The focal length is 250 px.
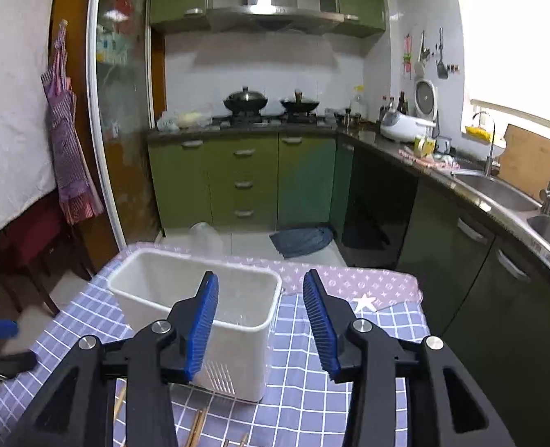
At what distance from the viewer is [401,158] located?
93.6 centimetres

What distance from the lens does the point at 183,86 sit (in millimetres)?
1773

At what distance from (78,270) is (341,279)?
1.826 m

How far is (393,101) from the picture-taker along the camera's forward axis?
1.575m

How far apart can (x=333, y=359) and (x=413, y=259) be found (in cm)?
99.1

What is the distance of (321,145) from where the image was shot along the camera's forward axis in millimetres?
1620

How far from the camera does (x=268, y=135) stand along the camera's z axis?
1551mm

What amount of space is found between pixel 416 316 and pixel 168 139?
161.4cm

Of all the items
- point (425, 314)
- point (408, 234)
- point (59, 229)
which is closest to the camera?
point (425, 314)

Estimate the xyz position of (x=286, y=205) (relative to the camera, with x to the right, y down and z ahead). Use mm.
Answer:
(80, -133, 1823)

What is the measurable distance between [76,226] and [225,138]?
1.073m

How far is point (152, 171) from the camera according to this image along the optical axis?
156.3cm

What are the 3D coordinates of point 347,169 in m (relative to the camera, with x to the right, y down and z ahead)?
(0.452, -0.331, 1.508)

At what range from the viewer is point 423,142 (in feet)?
2.887

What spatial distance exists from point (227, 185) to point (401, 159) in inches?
45.00

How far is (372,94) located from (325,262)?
1428 mm

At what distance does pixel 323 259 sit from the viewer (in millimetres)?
1681

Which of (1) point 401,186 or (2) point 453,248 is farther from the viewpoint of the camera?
(1) point 401,186

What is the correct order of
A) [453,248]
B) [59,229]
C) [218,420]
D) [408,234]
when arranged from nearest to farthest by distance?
[218,420]
[453,248]
[408,234]
[59,229]

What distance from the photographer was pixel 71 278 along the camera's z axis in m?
1.308

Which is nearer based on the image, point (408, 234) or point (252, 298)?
point (252, 298)

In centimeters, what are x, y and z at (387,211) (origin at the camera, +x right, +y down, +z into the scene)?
(51.9, -5.2, 108.6)
